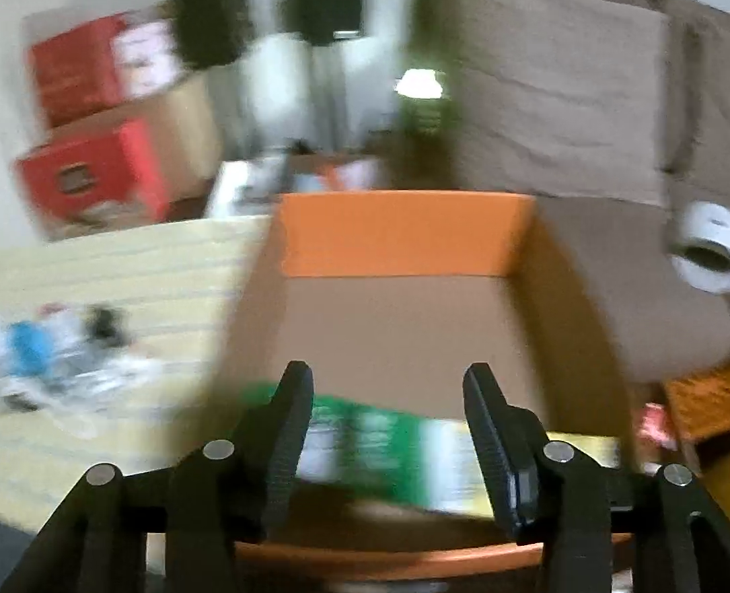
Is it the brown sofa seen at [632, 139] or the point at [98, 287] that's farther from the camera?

The brown sofa seen at [632, 139].

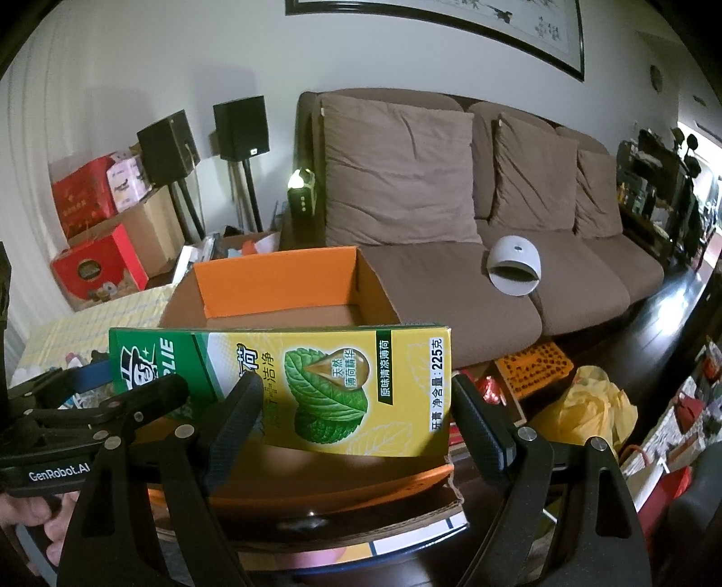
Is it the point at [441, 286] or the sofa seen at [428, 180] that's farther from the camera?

The sofa seen at [428, 180].

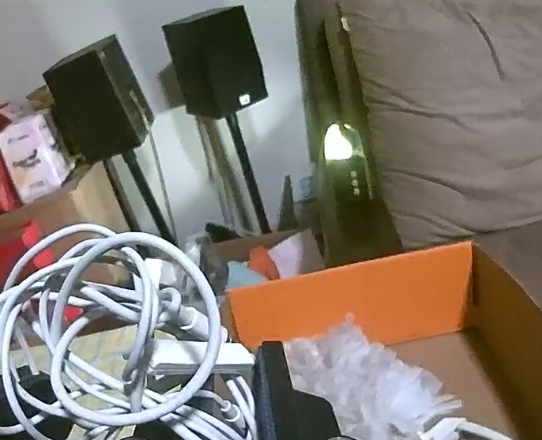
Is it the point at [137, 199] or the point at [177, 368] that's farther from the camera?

The point at [137, 199].

